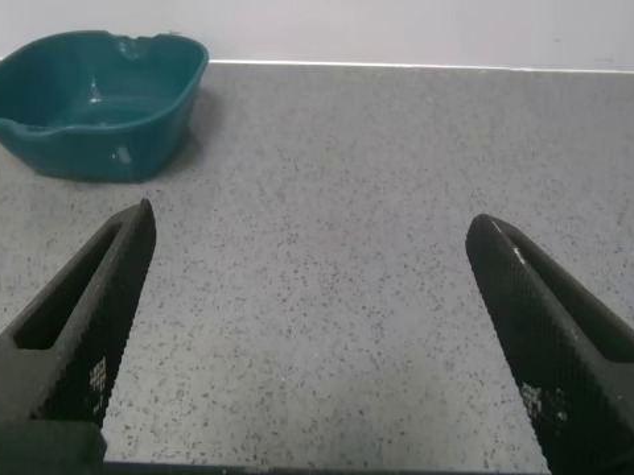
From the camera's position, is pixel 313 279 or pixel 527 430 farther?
pixel 313 279

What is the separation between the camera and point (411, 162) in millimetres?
460

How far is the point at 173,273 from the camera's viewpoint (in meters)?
0.331

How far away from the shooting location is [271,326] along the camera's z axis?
0.304m

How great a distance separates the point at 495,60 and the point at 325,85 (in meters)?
0.253

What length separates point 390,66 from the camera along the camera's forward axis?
63.5cm

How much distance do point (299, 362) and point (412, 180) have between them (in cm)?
23.4

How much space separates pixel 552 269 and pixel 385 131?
42.6cm

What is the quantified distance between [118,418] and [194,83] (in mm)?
299

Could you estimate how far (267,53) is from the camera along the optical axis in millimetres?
610

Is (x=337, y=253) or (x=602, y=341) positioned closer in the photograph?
(x=602, y=341)

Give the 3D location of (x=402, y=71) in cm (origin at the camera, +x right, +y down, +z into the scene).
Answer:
(11.9, -23.5, 62.3)

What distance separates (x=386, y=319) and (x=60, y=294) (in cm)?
26.0

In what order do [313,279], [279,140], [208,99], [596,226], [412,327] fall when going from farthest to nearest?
[208,99] > [279,140] > [596,226] > [313,279] > [412,327]

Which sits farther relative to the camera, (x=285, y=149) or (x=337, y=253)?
(x=285, y=149)

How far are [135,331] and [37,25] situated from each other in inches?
20.64

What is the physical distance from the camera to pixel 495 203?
1.383ft

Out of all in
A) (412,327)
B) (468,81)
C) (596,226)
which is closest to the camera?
(412,327)

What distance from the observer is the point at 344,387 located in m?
0.276

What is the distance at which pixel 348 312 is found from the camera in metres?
0.318

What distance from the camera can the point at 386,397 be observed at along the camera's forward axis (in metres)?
0.273

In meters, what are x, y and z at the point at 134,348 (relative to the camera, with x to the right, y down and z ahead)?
(-0.125, 0.076, 0.281)

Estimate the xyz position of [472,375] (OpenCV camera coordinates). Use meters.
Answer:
(0.100, 0.090, 0.290)
